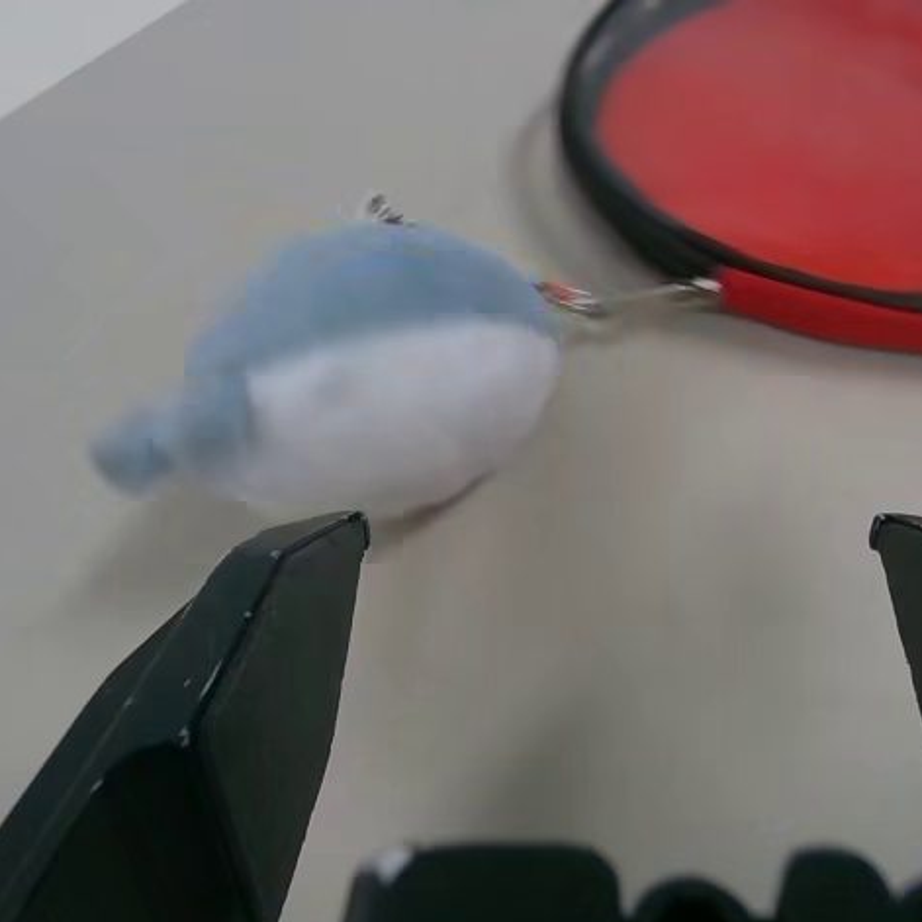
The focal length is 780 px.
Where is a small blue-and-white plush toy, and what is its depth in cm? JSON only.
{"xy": [365, 372], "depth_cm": 14.7}
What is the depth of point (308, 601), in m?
0.080
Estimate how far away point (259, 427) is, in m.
0.139
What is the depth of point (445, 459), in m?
0.165
